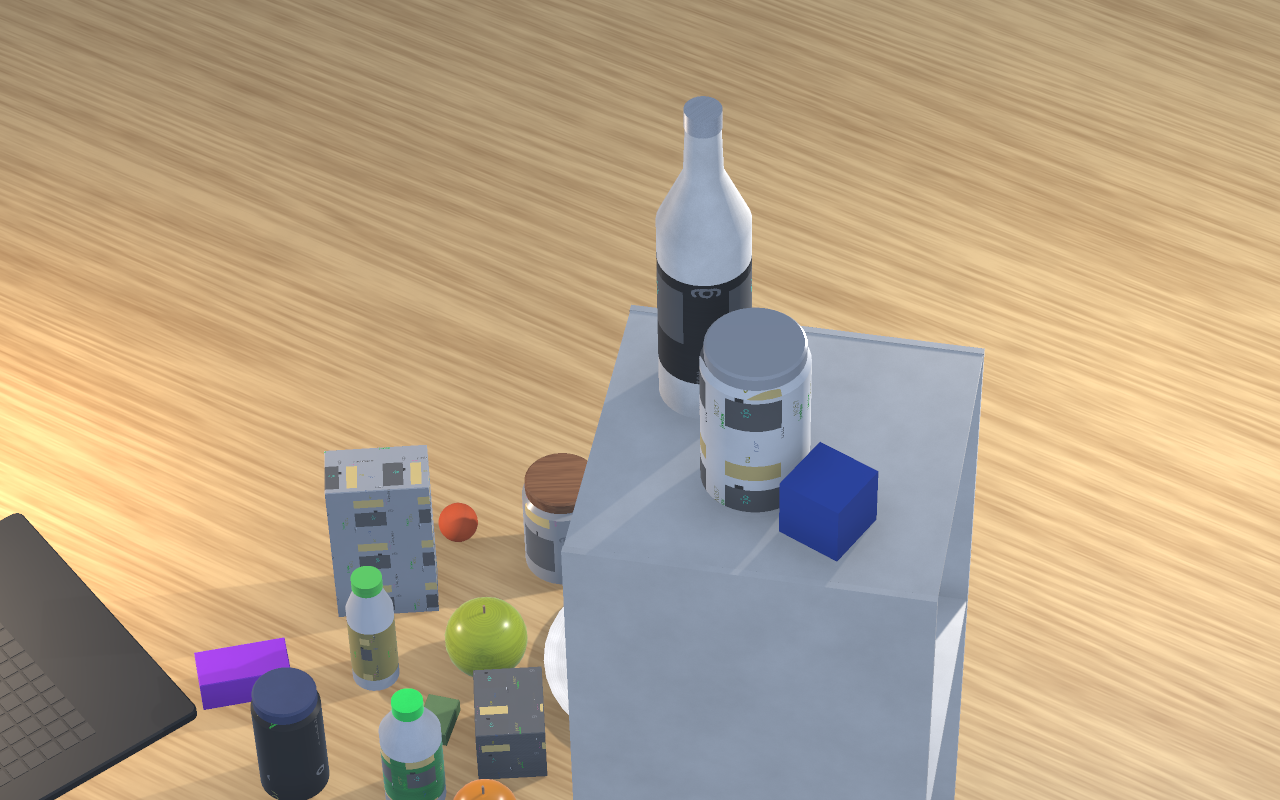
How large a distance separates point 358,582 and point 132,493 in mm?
385

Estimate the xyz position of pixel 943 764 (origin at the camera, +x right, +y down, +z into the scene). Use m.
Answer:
(0.282, 0.339, 3.499)

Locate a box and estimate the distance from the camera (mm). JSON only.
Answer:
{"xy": [236, 670], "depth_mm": 3650}

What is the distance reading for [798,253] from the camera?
410.2cm

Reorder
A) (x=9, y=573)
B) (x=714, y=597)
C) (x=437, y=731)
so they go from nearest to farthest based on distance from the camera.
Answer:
(x=714, y=597)
(x=437, y=731)
(x=9, y=573)

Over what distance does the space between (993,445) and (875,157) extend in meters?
0.459

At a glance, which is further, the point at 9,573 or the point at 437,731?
the point at 9,573

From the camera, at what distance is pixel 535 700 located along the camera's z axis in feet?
11.742

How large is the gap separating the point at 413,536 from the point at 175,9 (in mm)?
1004

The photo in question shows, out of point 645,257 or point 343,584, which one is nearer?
point 343,584

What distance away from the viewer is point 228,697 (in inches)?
143.99

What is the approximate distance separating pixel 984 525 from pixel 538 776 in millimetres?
549

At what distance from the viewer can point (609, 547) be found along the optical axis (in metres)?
2.968

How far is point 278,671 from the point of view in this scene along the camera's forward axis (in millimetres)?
3525

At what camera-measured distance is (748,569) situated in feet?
9.677

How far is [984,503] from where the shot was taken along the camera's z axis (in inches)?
151.07

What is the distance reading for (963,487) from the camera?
3.229 meters

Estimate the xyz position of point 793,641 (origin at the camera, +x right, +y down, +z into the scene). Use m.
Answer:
(0.122, 0.192, 2.988)
